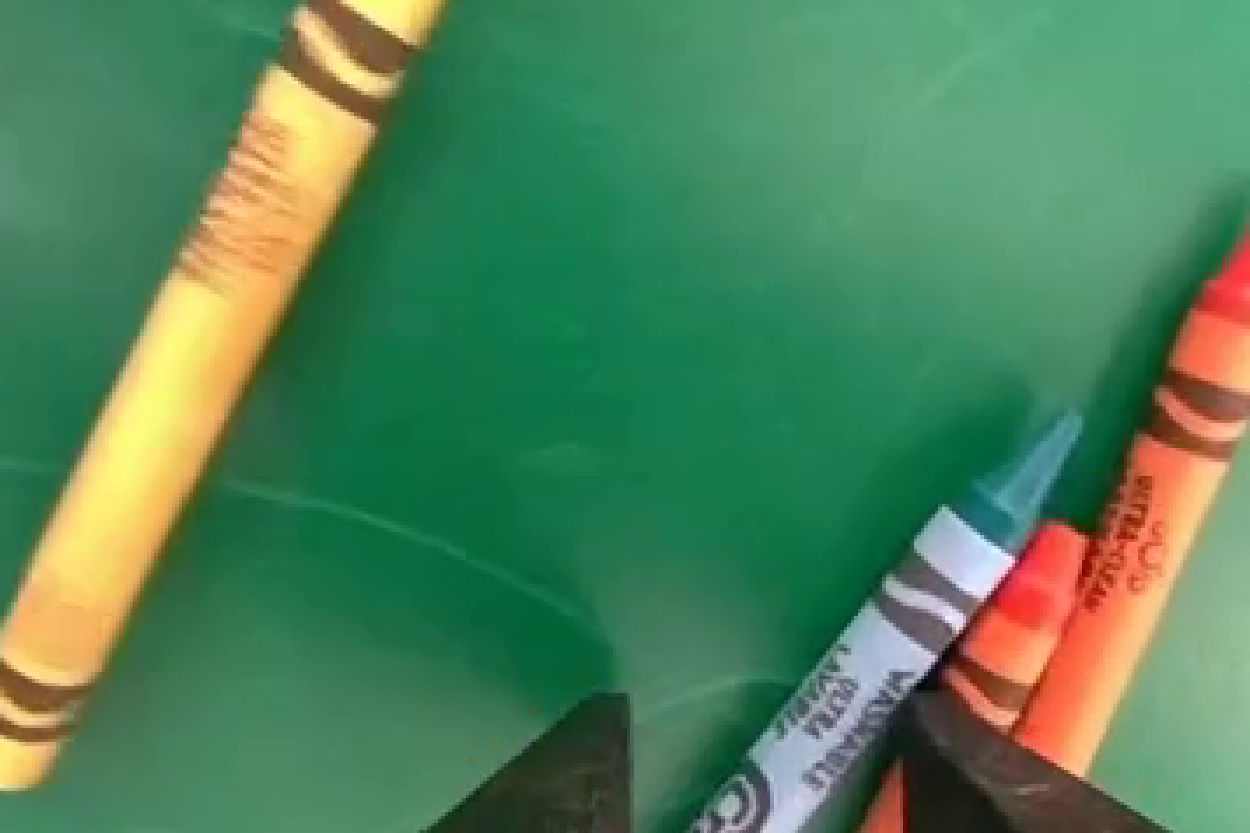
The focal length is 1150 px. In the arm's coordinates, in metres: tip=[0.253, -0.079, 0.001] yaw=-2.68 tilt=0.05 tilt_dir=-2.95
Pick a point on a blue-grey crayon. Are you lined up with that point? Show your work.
Blue-grey crayon: at (835, 747)
Going straight down, the gripper lands at: (782, 739)
Error right in the image ≈ 0.005 m
Error up in the image ≈ 0.000 m
Image right, in the arm's axes = (cos(yaw), sin(yaw)) = (cos(-2.68), sin(-2.68)) = (-0.895, -0.445)
Image up, in the arm's axes = (-sin(yaw), cos(yaw)) = (0.445, -0.895)
Move = error right * image right + error up * image up = 0.005 * (-0.895, -0.445) + 0.000 * (0.445, -0.895) = (-0.004, -0.002) m
Goal = tip + move = (0.253, -0.079) + (-0.004, -0.002) = (0.249, -0.081) m
Length of the move = sqrt((-0.004)^2 + (-0.002)^2) = 0.004 m
Lined up (within 0.02 m)? 0.004 < 0.02, so yes
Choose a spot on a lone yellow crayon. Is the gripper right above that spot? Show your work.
Lone yellow crayon: at (201, 358)
Going straight down, the gripper lands at: (782, 739)
Error right in the image ≈ -0.049 m
Error up in the image ≈ 0.039 m
Image right, in the arm's axes = (cos(yaw), sin(yaw)) = (cos(-2.68), sin(-2.68)) = (-0.895, -0.445)
Image up, in the arm's axes = (-sin(yaw), cos(yaw)) = (0.445, -0.895)
Move = error right * image right + error up * image up = -0.049 * (-0.895, -0.445) + 0.039 * (0.445, -0.895) = (0.061, -0.013) m
Goal = tip + move = (0.253, -0.079) + (0.061, -0.013) = (0.314, -0.092) m
Length of the move = sqrt(0.061^2 + (-0.013)^2) = 0.062 m
Lined up (within 0.02 m)? 0.062 >= 0.02, so no
